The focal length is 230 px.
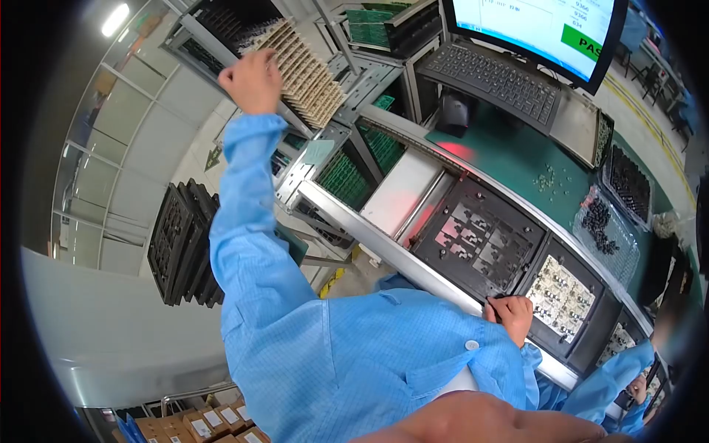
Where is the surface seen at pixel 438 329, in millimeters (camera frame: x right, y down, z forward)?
(95, 142, 270)

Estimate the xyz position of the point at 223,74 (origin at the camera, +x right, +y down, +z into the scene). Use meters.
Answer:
(-0.248, -0.255, 0.269)

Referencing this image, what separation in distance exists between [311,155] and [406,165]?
0.30m

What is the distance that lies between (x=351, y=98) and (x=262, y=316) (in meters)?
0.72

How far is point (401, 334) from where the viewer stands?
25.4cm

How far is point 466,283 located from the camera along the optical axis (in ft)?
1.47

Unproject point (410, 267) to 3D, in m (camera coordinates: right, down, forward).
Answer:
(0.093, 0.096, 0.483)

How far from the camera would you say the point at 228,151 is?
329 millimetres

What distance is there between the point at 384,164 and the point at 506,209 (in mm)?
685

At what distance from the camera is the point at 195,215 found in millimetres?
430

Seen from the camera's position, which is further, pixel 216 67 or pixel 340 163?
pixel 340 163

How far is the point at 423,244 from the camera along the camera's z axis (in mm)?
493

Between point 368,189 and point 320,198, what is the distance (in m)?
0.52

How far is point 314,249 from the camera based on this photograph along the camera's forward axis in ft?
4.46

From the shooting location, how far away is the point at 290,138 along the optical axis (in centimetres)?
76.9

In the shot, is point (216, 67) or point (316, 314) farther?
point (216, 67)

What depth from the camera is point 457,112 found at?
1.392 ft

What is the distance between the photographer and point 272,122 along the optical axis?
32.0cm

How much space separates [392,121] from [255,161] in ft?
1.30

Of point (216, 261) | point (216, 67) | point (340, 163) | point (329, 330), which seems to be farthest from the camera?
point (340, 163)

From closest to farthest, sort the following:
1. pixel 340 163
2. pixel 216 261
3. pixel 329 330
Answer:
pixel 329 330
pixel 216 261
pixel 340 163

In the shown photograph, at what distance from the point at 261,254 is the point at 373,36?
0.88 meters

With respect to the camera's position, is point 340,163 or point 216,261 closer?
point 216,261
